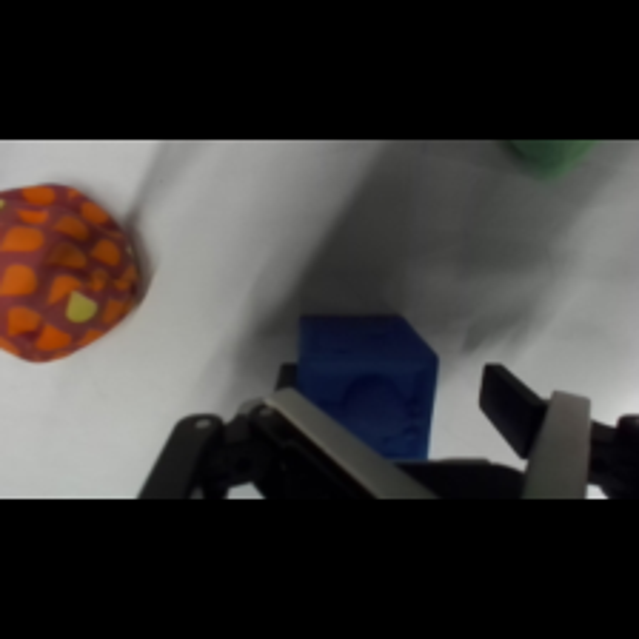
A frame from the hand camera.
<question>How much distance separates the camera from the cube @ <366, 383> (centimetres)? No need to be exact. Answer in JSON.</question>
<answer>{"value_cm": 14}</answer>
<question>How much distance separates the camera from point <355, 198> (centimetres)? No need to be exact. Answer in JSON.</question>
<answer>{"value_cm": 16}</answer>
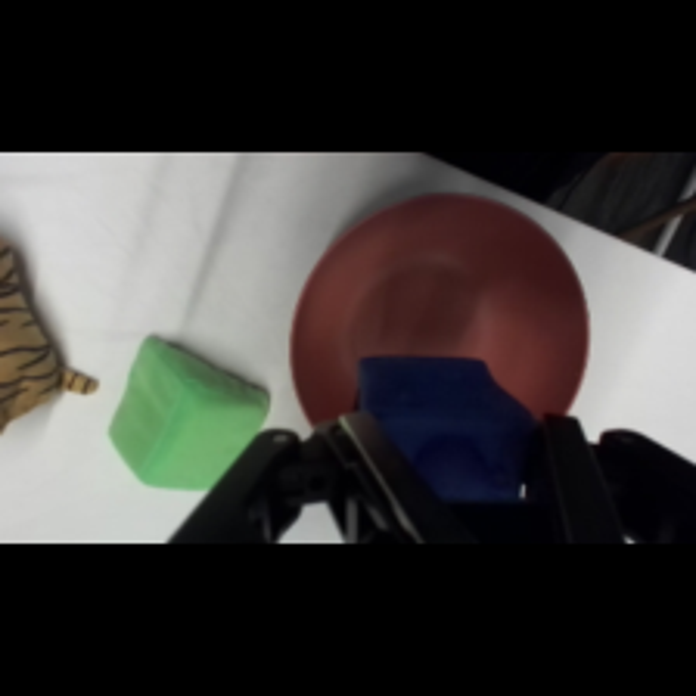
<question>How much distance separates the camera from the light-green cube @ <184, 411> (centimetres)? No need to be exact. Answer in JSON.</question>
<answer>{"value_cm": 23}</answer>
<question>How much distance separates the camera from the striped tan toy @ <23, 349> (centimetres)? No need to be exact. Answer in JSON.</question>
<answer>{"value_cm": 23}</answer>
